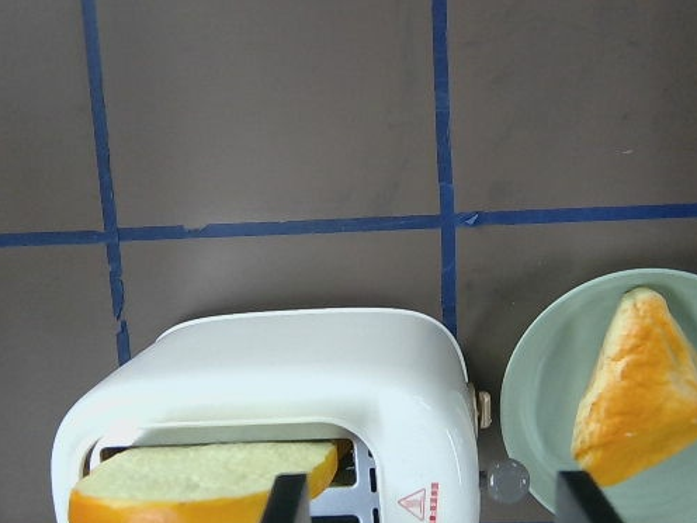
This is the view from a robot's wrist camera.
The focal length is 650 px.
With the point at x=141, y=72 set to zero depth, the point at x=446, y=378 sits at -13 cm.
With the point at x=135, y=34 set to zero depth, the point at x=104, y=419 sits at -12 cm.
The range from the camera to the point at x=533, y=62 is 42 cm.
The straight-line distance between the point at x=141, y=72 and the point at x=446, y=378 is 30 cm.
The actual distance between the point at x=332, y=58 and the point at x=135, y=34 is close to 14 cm.
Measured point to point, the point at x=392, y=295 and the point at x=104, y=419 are 21 cm apart.
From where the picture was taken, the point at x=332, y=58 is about 44 cm away.
